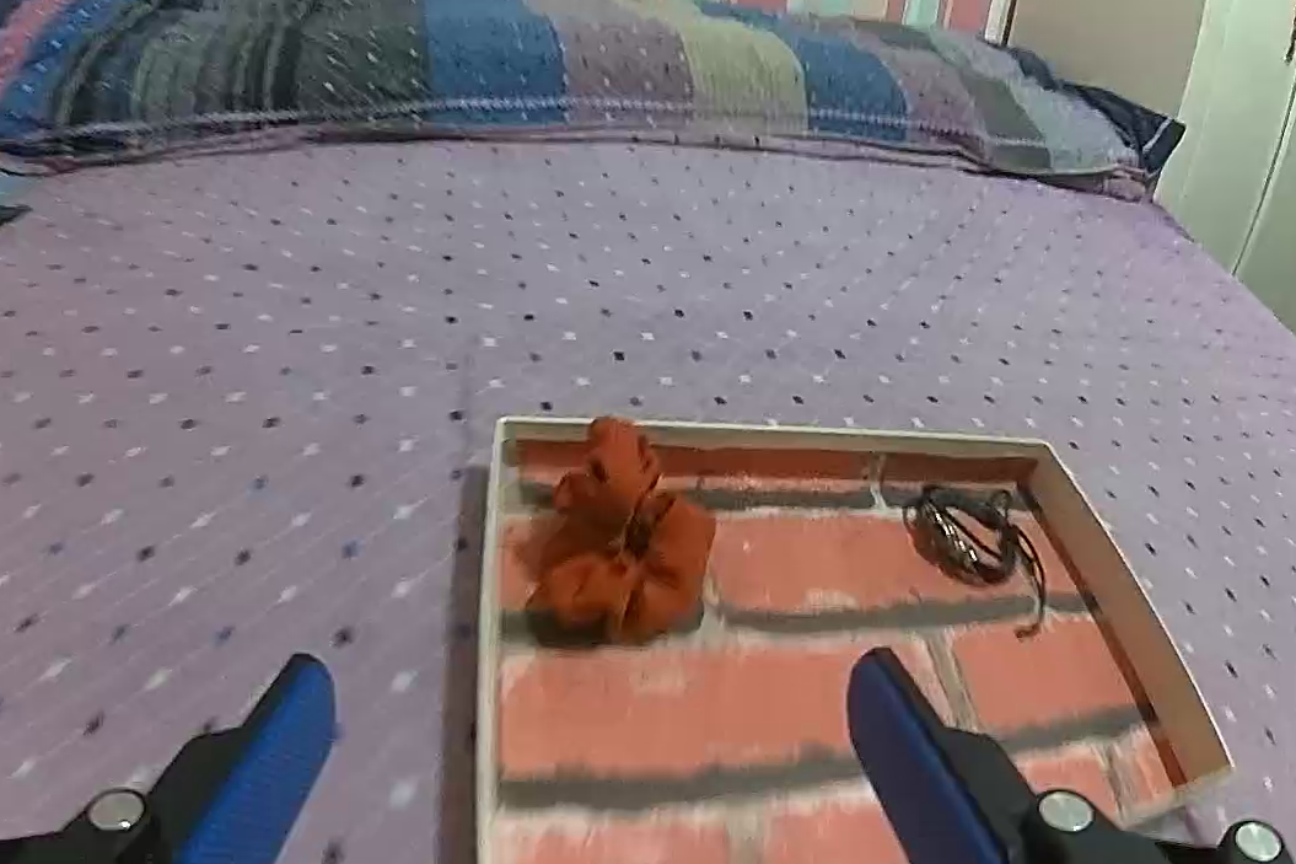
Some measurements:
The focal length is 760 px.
Set the gripper width for the orange scrunchie located at 622,564: how wide is it in centimetres? Tell me briefly.
About 6.5 centimetres across.
